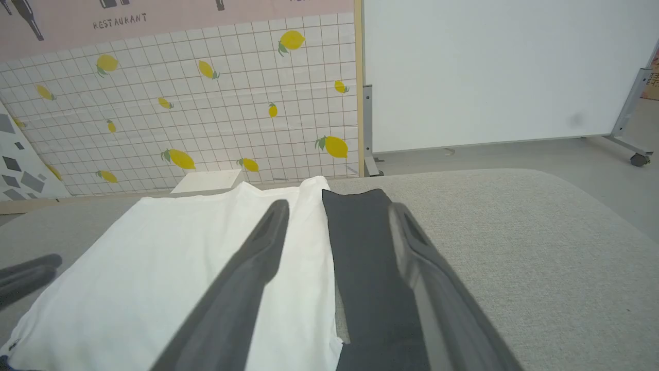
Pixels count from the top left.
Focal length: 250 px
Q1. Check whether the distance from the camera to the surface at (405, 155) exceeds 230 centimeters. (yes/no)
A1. No.

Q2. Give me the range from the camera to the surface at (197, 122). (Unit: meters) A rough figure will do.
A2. Approx. 0.89 meters.

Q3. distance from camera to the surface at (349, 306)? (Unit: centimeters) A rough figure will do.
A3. Approx. 24 centimeters.

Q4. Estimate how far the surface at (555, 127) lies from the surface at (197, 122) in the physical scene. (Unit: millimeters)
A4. Approx. 1443 millimeters.

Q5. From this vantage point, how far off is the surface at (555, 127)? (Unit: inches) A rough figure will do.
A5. Approx. 41 inches.

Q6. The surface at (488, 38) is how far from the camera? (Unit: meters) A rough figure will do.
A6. Approx. 0.88 meters.

